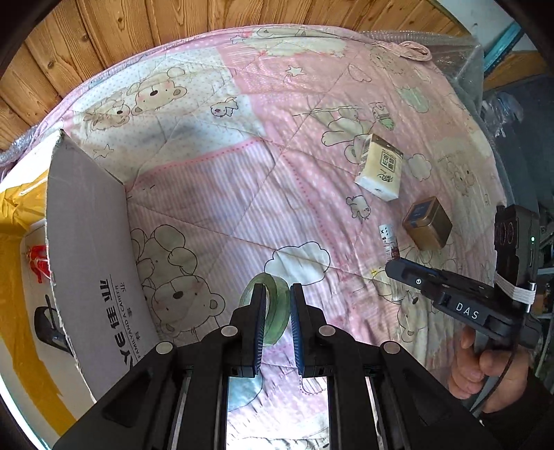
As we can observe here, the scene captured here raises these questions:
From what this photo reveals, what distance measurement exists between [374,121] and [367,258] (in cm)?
20.6

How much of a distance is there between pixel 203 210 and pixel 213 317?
0.348 ft

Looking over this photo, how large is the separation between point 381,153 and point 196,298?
0.266 metres

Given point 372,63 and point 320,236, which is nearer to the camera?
point 320,236

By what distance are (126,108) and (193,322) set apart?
11.21 inches

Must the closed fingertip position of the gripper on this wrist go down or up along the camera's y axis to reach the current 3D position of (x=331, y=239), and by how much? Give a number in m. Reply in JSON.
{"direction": "up", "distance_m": 0.030}

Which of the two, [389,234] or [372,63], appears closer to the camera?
[389,234]

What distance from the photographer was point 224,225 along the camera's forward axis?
205 mm

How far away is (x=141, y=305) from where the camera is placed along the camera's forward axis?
6.41 inches

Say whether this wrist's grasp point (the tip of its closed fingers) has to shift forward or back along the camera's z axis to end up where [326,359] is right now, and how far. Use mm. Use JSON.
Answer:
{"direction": "back", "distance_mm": 62}

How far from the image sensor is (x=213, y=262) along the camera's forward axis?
199mm

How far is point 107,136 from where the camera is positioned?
0.186 metres

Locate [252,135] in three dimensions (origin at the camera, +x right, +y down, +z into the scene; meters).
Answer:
(-0.027, -0.112, 0.222)

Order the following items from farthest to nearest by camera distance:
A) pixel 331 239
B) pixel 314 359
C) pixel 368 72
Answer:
1. pixel 368 72
2. pixel 331 239
3. pixel 314 359

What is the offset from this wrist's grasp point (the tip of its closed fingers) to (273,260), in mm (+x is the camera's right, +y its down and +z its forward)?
(-3, -9, 80)

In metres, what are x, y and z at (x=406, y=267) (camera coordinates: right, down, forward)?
(0.123, 0.031, 0.173)

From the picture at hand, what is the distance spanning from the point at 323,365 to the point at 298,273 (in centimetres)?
14.6

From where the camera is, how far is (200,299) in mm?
192

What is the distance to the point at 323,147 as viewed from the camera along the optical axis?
238 mm

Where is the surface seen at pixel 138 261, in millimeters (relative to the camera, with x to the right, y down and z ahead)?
(-142, 28, 184)

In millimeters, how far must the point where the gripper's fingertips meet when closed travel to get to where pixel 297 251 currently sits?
90

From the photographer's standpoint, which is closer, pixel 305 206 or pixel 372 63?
pixel 305 206

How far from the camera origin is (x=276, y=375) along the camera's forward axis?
194 mm

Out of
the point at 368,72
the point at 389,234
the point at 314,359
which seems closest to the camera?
the point at 314,359

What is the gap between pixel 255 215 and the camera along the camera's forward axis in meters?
0.212

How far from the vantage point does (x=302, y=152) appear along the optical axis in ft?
0.760

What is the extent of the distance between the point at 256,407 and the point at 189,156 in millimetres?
292
